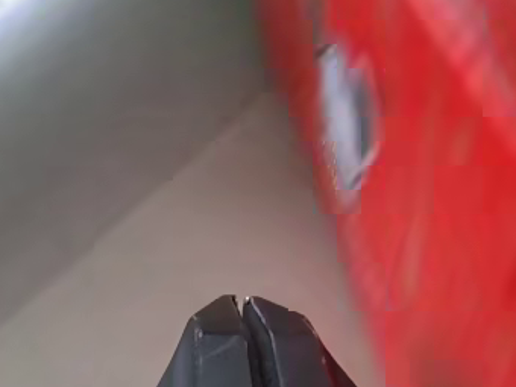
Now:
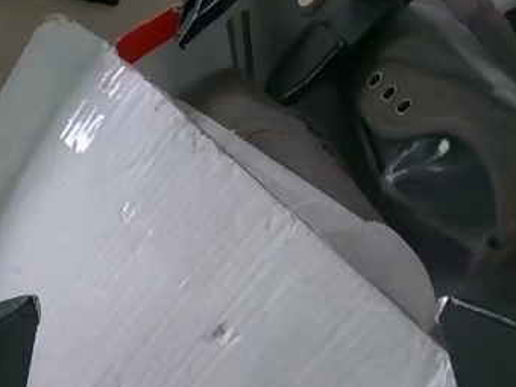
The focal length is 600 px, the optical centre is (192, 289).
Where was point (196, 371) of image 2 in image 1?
out of view
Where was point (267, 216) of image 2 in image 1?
out of view
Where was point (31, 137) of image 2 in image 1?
out of view
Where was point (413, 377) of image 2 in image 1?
out of view
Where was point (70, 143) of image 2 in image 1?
out of view
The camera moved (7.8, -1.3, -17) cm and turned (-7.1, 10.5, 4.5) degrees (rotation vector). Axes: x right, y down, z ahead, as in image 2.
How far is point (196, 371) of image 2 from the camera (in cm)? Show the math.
In image 1: out of view, so can't triangulate
Depth ≈ 20.6 cm
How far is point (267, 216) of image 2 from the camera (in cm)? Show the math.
In image 1: out of view, so can't triangulate
Depth ≈ 19.5 cm
